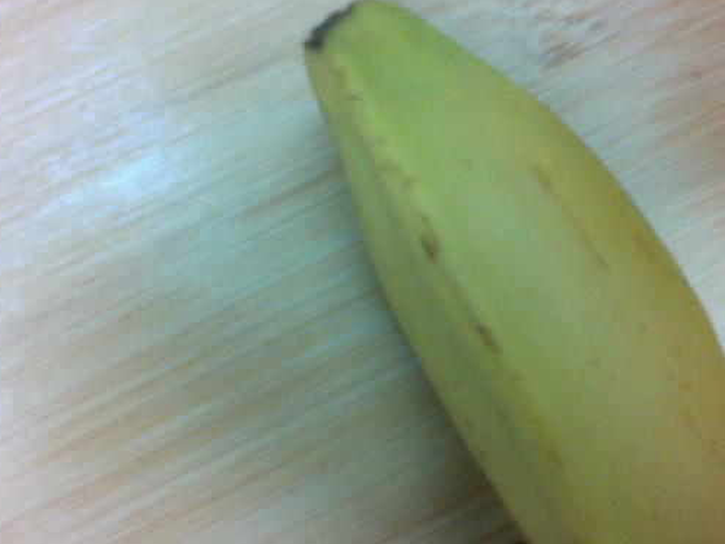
- Work out how far the tray at (x=137, y=340) is from the camera's viewpoint.
- It's about 141 millimeters away.
- For the log: distance between the spot at (x=24, y=222) and the tray at (x=137, y=340)?
- roughly 25 millimeters
- If you stretched a string from the spot at (x=21, y=470) straight to the spot at (x=25, y=301), how long would it be?
- Around 26 millimeters, point to point.
- So how far away from us is the spot at (x=25, y=301) in this picture?
- 139 millimeters or so.
- So how far away from us is the spot at (x=292, y=527) in this picture?
- Somewhere near 146 millimeters.
- So how far away from us is the spot at (x=21, y=470) in this picture?
- Around 142 millimeters.
